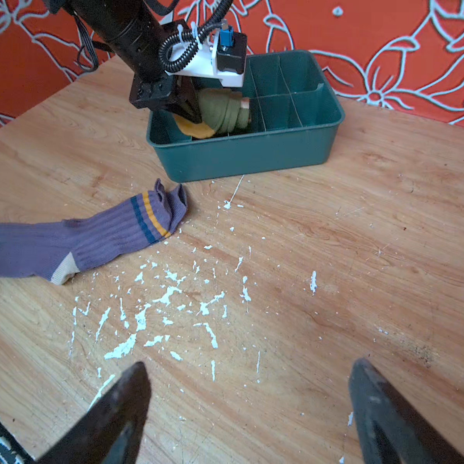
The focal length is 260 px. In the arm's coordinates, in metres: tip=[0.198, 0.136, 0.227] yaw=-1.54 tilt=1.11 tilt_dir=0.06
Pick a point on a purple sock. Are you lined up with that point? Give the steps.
Purple sock: at (50, 250)
Going straight down, the gripper lands at: (263, 409)
Error right in the image ~ -0.300 m
Error up in the image ~ 0.181 m
Image right, in the arm's axes = (cos(yaw), sin(yaw)) = (cos(-1.54), sin(-1.54)) = (0.031, -1.000)
Image up, in the arm's axes = (-sin(yaw), cos(yaw)) = (1.000, 0.031)
Move = error right * image right + error up * image up = -0.300 * (0.031, -1.000) + 0.181 * (1.000, 0.031) = (0.172, 0.306) m
Target = tip + move = (0.198, 0.136) + (0.172, 0.306) = (0.370, 0.442) m
Length of the move = sqrt(0.172**2 + 0.306**2) = 0.351 m
Lined up (within 0.02 m)? 0.351 >= 0.02, so no
